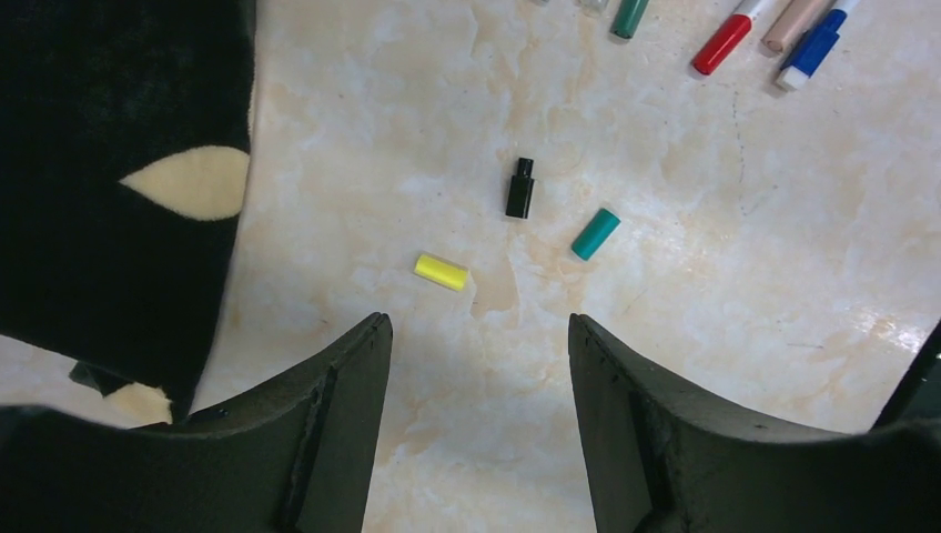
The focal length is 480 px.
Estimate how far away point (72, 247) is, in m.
0.208
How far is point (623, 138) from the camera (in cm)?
26.9
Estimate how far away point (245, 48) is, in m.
0.256
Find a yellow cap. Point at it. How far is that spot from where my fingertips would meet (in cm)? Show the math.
Where the fingertips would meet: at (478, 328), depth: about 14.9 cm
Yellow cap: at (433, 269), depth: about 28.4 cm
Ahead = object depth - fingertip depth = 28.4 - 14.9 = 13.5 cm
Right of the fingertips: about -2.7 cm
Down from the fingertips: about -1.8 cm
Straight-line distance = sqrt(ahead^2 + right^2 + down^2) = sqrt(13.5^2 + (-2.7)^2 + (-1.8)^2) = 13.9 cm
